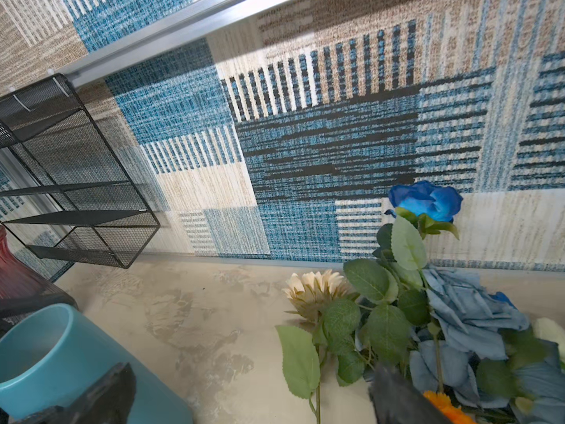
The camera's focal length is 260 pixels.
How far does the hand have to reach forward to get level with the blue vase at pixel <55, 353>? In centimeters, please. A rough figure will do. Return JSON. Answer: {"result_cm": 7}
how far is the hand from the deep-blue rose at pixel <421, 197> at the finger tips
In centimeters, please. A rough figure will do. Return JSON. Answer: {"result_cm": 30}
hmm, the blue vase at pixel <55, 353>... left of my hand or right? Return JSON. Answer: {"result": "left"}
